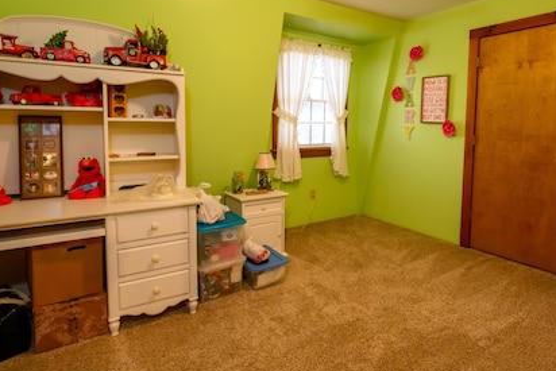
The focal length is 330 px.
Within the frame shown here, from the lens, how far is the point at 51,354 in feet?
6.41

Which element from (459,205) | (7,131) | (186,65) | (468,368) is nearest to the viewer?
(468,368)

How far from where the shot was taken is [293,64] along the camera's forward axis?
3.39 metres

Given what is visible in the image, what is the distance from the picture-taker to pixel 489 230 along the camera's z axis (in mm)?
3045

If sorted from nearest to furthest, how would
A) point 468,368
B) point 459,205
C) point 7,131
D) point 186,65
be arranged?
point 468,368 → point 7,131 → point 186,65 → point 459,205

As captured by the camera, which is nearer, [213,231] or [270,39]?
[213,231]

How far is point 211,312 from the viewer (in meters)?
2.30

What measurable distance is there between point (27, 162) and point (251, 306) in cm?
170

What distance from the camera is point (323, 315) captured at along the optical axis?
224cm

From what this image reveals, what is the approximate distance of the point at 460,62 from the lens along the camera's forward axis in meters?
3.02

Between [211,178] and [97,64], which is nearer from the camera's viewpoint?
[97,64]

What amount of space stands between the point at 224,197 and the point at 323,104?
65.5 inches

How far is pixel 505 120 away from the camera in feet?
9.09

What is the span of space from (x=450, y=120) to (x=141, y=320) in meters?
3.15

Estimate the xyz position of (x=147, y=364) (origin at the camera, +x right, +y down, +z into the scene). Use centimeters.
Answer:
(-65, 90, 186)

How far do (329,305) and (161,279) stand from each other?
111cm

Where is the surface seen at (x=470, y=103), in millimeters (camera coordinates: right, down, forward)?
(1869, -802, 2988)

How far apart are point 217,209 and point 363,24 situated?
2.45m

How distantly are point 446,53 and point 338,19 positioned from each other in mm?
1169

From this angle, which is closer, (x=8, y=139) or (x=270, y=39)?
(x=8, y=139)

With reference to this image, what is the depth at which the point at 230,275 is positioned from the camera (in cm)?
249

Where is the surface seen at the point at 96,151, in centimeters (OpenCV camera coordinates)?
(-127, -25, 241)

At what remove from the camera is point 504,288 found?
97.5 inches
